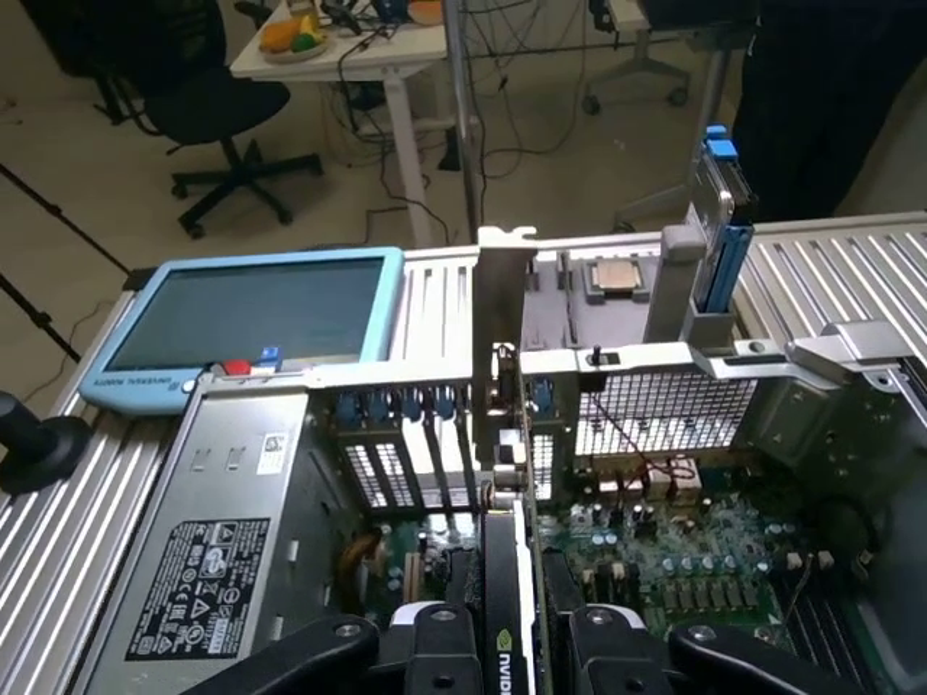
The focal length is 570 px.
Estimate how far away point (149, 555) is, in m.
0.28
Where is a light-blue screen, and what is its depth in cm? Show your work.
Position in the image: (245, 312)
Edges: (103, 342), (392, 322)
Apparent size = √((392 − 103)² + (342 − 322)²) = 290 px
Real size ≈ 30.7 cm
Distance from the camera = focal length × real size ÷ apparent size = 570 × 30.7 ÷ 290 = 60.3 cm
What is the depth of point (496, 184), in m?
2.38
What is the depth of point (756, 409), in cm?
37.2
